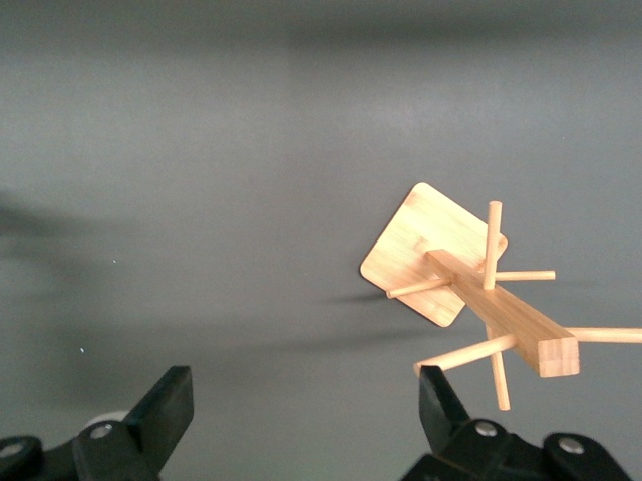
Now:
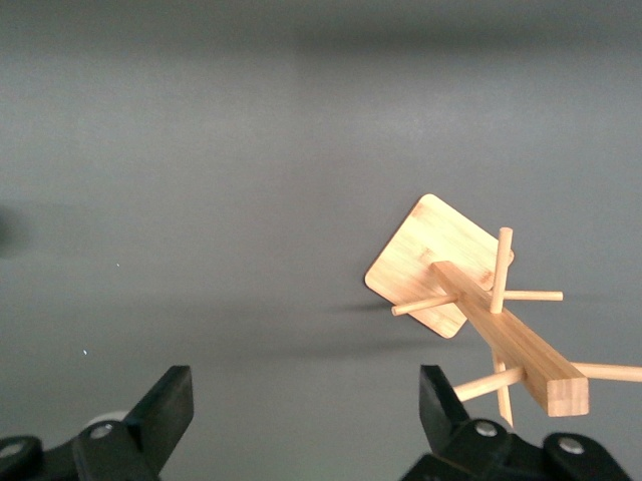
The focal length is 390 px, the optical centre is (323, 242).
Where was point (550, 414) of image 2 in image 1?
[542, 374]
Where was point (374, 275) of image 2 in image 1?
[369, 264]
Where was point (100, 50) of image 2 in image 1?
[96, 49]
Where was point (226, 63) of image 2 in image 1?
[219, 59]
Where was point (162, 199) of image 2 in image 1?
[157, 194]
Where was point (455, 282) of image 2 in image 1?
[449, 265]
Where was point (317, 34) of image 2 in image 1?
[308, 29]
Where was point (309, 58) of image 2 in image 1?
[301, 52]
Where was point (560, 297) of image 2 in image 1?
[552, 275]
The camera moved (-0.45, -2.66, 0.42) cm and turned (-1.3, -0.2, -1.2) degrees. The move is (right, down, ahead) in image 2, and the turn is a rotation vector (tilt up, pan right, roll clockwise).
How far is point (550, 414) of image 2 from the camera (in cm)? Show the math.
Same point in image 1: (542, 374)
Lens distortion: small
Corrected for the turn = (542, 374) rotated by (1.3, 0.2, 1.2) degrees = (539, 369)
Disparity in y = 369 - 414 = -45 px
Pixels from centre = 369 - 242 = 127 px
Depth = (focal length · move down - pixels from centre · move ahead) / disparity = (390 · (-2.66) - 127 · 0.42) / (-45) = (-1037.4 - 53.34) / (-45) = -1090.74 / (-45) = 24.2 cm
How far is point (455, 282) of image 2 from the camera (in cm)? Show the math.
Same point in image 1: (449, 265)
Lens distortion: small
Corrected for the turn = (449, 265) rotated by (1.3, 0.2, 1.2) degrees = (450, 259)
Disparity in y = 259 - 282 = -23 px
Pixels from centre = 259 - 242 = 17 px
Depth = (focal length · move down - pixels from centre · move ahead) / disparity = (390 · (-2.66) - 17 · 0.42) / (-23) = (-1037.4 - 7.14) / (-23) = -1044.54 / (-23) = 45.4 cm
